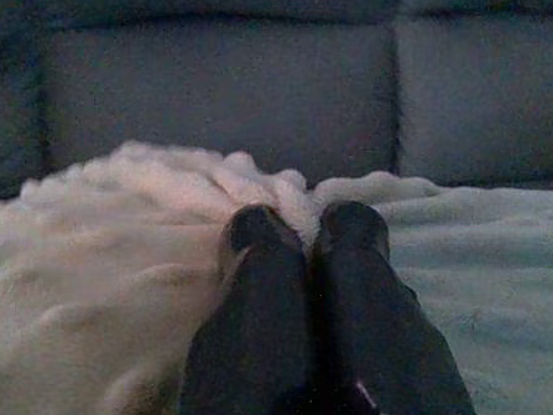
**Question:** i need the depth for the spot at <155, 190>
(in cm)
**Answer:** Approx. 13.6cm

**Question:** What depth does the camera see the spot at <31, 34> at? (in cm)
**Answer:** Approx. 69.2cm

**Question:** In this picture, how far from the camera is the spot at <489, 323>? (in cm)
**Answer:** Approx. 9.9cm

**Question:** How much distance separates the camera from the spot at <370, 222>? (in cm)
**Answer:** Approx. 9.2cm

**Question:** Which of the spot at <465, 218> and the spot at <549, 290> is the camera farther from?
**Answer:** The spot at <465, 218>

